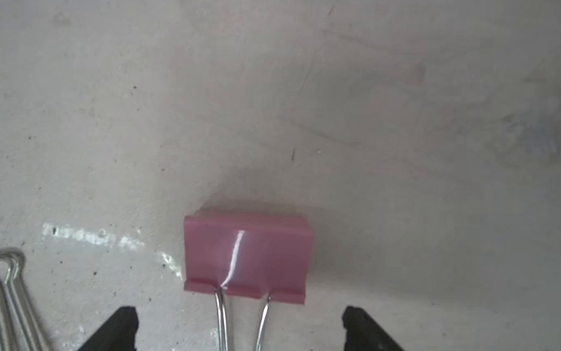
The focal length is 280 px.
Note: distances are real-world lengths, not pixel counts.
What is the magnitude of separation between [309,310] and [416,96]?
4.10 inches

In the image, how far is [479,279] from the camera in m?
0.14

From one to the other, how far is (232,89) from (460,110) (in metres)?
0.10

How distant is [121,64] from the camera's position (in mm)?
126

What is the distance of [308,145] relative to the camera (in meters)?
0.13

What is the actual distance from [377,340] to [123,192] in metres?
0.12

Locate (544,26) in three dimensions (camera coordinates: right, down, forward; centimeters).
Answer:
(11.6, -6.3, 14.2)

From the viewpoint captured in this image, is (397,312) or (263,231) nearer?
(263,231)

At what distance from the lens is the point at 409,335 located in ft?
0.45

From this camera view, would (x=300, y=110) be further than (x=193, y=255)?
Yes

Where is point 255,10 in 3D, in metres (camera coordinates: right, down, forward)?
(-0.013, -0.074, 0.131)

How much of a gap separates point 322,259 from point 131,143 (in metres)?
0.10

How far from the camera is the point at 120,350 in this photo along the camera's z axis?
3.07 inches

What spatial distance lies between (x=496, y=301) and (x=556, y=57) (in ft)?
0.34

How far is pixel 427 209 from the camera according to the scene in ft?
0.45

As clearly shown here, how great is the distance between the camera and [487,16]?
5.50 inches

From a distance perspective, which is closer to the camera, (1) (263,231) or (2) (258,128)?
(1) (263,231)

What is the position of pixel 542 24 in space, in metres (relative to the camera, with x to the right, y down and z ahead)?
(0.116, -0.064, 0.142)

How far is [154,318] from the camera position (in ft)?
0.41

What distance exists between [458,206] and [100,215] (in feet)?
0.55

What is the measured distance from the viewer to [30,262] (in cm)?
12.2
